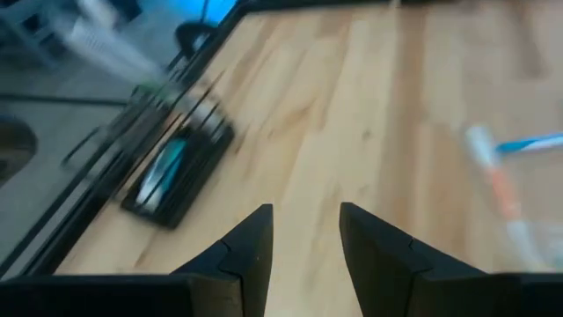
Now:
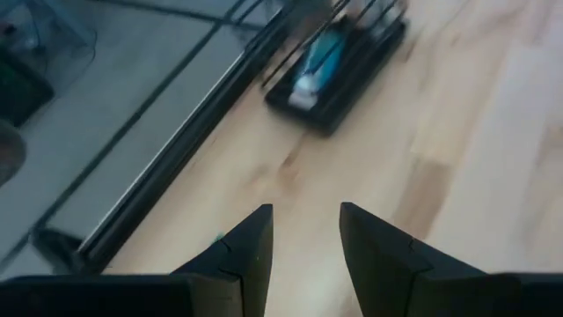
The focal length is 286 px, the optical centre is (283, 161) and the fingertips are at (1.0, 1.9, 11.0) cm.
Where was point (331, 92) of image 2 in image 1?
[174, 191]
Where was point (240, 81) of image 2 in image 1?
[93, 202]
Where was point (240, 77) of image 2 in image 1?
[93, 199]
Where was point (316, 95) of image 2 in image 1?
[165, 195]
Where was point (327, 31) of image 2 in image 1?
[173, 140]
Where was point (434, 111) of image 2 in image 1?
[252, 195]
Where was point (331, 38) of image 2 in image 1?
[178, 144]
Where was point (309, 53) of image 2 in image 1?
[155, 160]
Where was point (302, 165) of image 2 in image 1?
[153, 257]
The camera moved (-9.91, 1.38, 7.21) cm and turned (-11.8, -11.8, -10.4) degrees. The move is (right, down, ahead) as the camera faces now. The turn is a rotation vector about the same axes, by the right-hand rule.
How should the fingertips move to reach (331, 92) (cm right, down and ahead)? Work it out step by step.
In image 1: (174, 191)
Lens distortion: small
Without the rotation = (174, 191) rotated by (11.8, 11.8, 10.4) degrees = (239, 118)
Disparity in x = 239 − 331 = -92 px
Pixels from centre = 239 − 283 = -44 px
Depth = (focal length × move right − pixels from centre × move ahead) / disparity = (286 × (-9.91) − (-44) × 7.21) / (-92) = (-2834.26 − (-317.24)) / (-92) = -2517.02 / (-92) = 27.4 cm
Right of the camera = (x − centre x) × depth / focal length = (331 − 283) × 27.4 / 286 = 4.6 cm
Down from the camera = (y − centre y) × depth / focal length = (92 − 161) × 27.4 / 286 = -6.6 cm
From the fingertips = (right, down, depth) − fingertips = (4.6, -6.6, 27.4) − (1.0, 1.9, 11.0) = (3.6, -8.5, 16.4) cm
Between the fingers? no
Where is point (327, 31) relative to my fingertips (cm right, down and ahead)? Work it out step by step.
In image 1: (173, 140)
Lens distortion: small
Without the rotation = (173, 140) rotated by (11.8, 11.8, 10.4) degrees = (244, 68)
Disparity in x = 244 − 327 = -83 px
Pixels from centre = 244 − 283 = -39 px
Depth = (focal length × move right − pixels from centre × move ahead) / disparity = (286 × (-9.91) − (-39) × 7.21) / (-83) = (-2834.26 − (-281.19)) / (-83) = -2553.07 / (-83) = 30.8 cm
Right of the camera ≈ 4.8 cm
Down from the camera ≈ -14.1 cm
From the fingertips = (right, down, depth) − fingertips = (4.8, -14.1, 30.8) − (1.0, 1.9, 11.0) = (3.8, -16.0, 19.8) cm
Between the fingers? no
